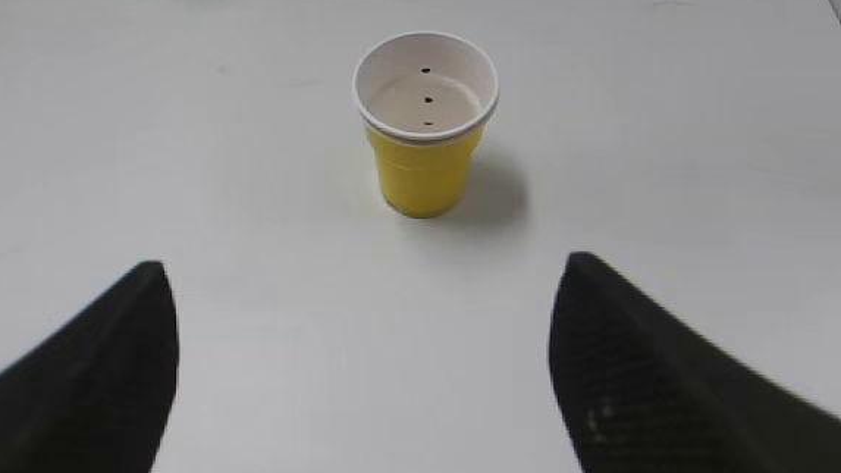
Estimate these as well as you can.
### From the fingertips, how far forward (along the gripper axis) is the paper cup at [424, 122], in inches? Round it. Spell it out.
Ten inches

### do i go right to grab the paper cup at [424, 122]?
Yes

